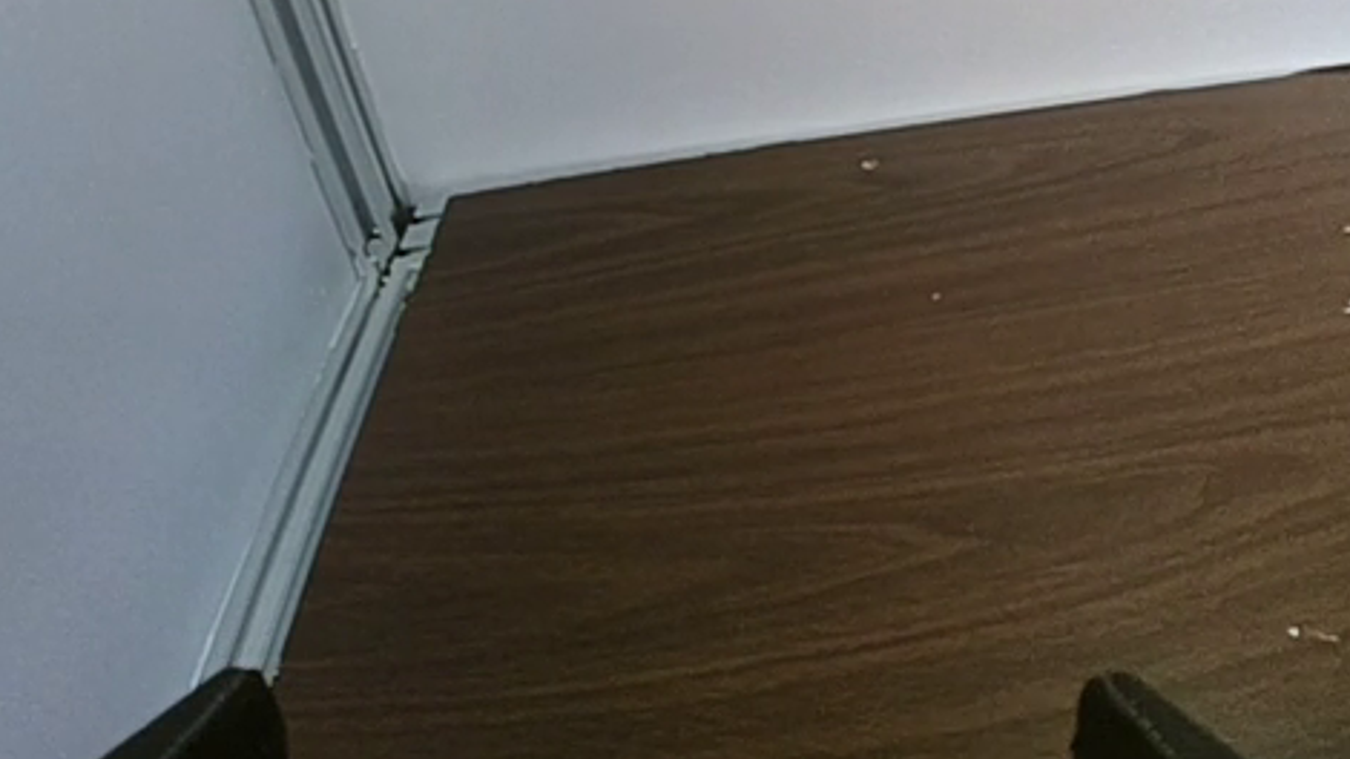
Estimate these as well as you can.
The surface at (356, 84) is 0.059 m above the tabletop.
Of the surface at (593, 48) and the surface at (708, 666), the surface at (708, 666) is lower.
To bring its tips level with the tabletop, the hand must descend 0.120 m.
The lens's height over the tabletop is 0.214 m.
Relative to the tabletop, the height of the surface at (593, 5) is 0.073 m.
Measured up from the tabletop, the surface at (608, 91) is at 0.029 m.
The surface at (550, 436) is 0.000 m above the tabletop.
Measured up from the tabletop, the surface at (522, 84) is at 0.041 m.
